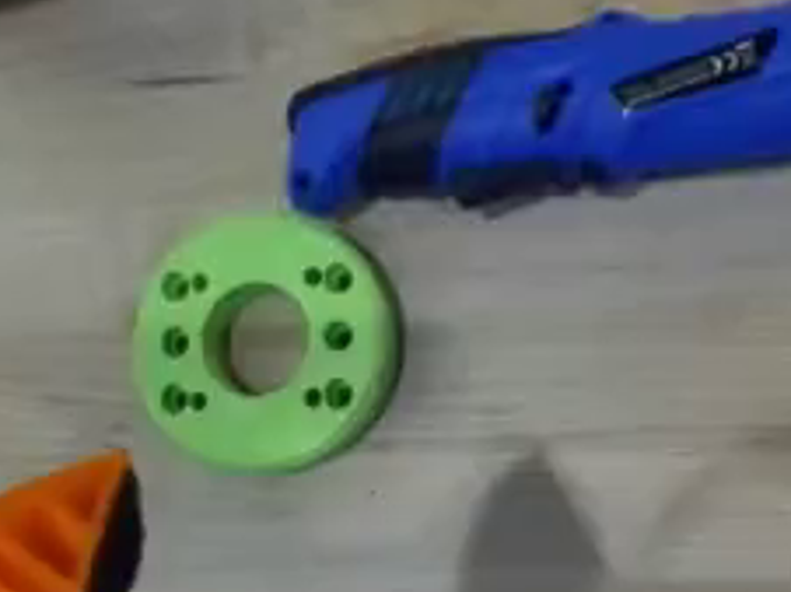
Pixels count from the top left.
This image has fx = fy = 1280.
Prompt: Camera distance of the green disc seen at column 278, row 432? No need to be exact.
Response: 42 centimeters

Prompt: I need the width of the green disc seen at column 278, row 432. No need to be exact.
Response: 9 centimeters

